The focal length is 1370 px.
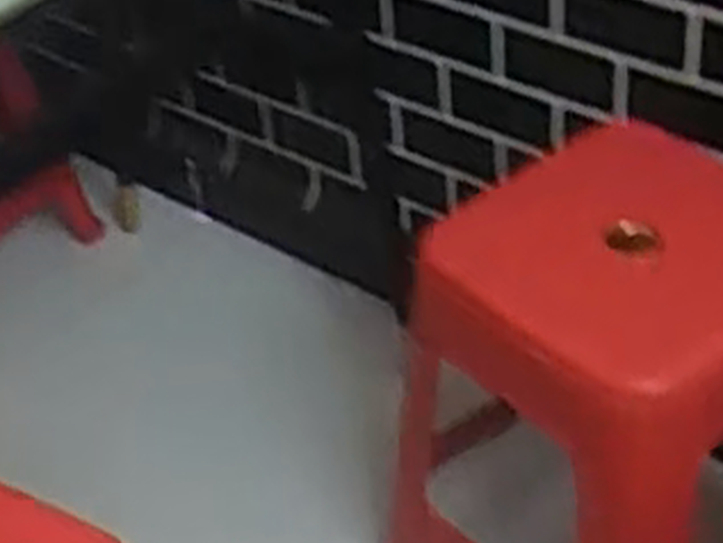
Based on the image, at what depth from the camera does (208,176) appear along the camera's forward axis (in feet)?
6.495

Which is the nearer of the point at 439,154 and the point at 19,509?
the point at 19,509

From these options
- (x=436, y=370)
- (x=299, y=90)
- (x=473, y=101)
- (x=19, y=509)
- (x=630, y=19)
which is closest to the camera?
(x=19, y=509)

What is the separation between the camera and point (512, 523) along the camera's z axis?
1553 millimetres

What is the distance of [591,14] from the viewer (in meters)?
1.422

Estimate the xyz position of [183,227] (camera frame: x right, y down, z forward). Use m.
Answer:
(-0.263, -0.065, 2.031)

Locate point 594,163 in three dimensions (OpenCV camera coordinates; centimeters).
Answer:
(22.3, -10.3, 132.3)

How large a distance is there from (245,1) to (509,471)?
66.3 cm

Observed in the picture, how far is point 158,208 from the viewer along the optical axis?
2.018m

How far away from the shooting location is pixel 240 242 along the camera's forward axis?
80.36 inches

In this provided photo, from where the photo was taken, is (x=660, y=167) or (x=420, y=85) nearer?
(x=660, y=167)

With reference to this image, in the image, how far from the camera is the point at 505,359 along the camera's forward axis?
1.206 metres

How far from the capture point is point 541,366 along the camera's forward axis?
1.193 metres

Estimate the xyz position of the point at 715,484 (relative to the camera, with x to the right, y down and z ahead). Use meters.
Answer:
(0.377, 0.227, 1.458)

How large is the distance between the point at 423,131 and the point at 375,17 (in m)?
0.142

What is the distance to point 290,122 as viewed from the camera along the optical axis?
5.869 feet

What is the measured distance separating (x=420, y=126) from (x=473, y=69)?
0.333 ft

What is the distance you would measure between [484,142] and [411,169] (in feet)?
0.421

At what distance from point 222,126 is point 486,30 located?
531 millimetres

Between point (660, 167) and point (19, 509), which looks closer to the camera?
point (19, 509)

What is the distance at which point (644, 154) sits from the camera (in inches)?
52.51

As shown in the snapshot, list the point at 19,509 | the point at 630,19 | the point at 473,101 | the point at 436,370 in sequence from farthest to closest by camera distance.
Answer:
the point at 473,101 → the point at 630,19 → the point at 436,370 → the point at 19,509

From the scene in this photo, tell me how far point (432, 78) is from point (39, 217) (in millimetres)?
695
